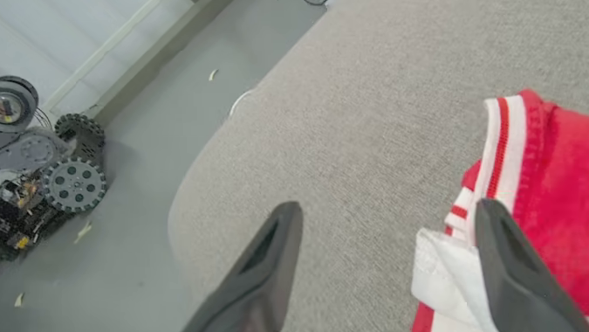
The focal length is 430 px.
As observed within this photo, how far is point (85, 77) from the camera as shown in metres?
2.194

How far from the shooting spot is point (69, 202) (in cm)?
176.9

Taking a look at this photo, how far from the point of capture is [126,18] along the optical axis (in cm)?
211.8

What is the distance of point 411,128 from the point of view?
0.837ft

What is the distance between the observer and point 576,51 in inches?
7.96

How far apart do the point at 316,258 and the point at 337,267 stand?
0.019 meters

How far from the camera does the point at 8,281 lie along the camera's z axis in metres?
1.974

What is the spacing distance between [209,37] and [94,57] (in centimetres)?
52.8

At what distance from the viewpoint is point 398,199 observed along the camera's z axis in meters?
0.229

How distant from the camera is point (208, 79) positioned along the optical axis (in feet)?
5.818

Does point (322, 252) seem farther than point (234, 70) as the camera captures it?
No

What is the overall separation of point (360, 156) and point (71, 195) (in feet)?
5.610

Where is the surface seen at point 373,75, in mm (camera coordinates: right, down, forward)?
(61, -70, 326)

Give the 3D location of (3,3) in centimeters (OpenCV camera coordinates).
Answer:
(-118.6, -67.5, 195.5)

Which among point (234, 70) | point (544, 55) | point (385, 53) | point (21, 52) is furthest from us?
point (21, 52)

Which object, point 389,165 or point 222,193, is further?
point 222,193

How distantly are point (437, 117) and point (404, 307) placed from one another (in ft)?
0.367

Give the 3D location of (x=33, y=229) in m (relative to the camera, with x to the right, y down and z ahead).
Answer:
(-0.998, 0.241, 1.897)

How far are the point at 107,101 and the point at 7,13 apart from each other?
520 millimetres

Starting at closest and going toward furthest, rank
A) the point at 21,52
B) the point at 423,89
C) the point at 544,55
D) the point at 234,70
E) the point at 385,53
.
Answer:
1. the point at 544,55
2. the point at 423,89
3. the point at 385,53
4. the point at 234,70
5. the point at 21,52

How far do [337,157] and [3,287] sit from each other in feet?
6.927

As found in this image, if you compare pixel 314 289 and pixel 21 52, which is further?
pixel 21 52

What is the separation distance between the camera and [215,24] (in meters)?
2.136
